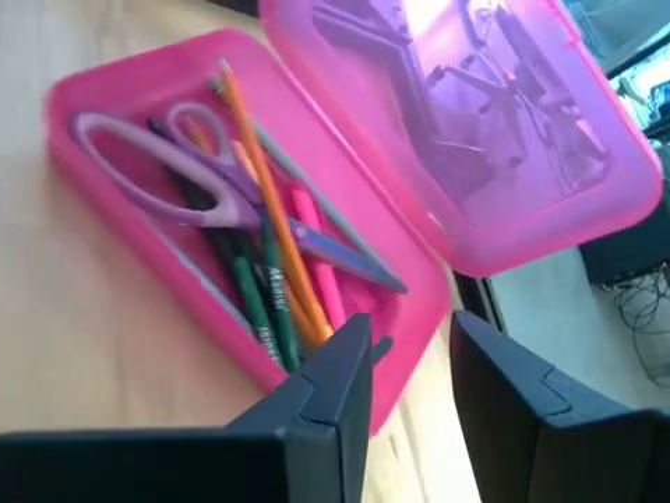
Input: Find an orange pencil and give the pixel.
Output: column 282, row 222
